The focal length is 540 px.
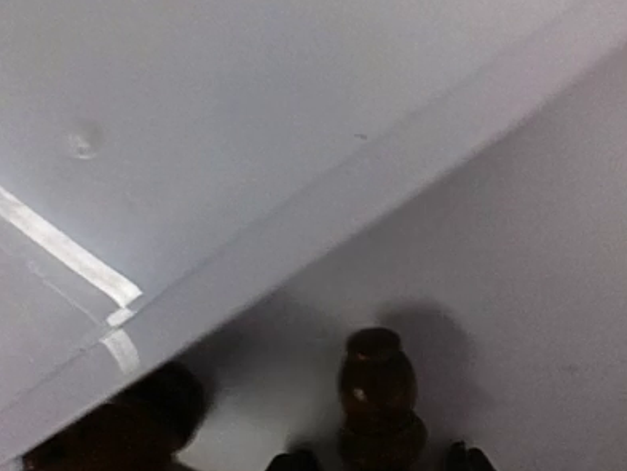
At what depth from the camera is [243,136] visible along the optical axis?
0.221 ft

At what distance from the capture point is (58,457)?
80mm

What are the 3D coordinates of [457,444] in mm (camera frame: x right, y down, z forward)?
(22, 33, 80)

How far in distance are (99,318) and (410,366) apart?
0.147 feet

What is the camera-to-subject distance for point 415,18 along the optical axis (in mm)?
61

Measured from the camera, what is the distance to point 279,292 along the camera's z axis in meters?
0.071

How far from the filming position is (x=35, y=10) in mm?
64

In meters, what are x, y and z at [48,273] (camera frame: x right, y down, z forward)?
(-0.038, 0.006, 0.073)

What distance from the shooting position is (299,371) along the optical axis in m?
0.075

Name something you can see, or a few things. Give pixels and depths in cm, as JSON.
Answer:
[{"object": "long divider", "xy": [415, 182], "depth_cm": 6.7}]

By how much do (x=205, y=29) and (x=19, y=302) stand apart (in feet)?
0.161

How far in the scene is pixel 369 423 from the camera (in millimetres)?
75

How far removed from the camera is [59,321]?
0.247 ft

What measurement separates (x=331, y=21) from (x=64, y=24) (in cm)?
3.6

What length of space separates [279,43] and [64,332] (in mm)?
52
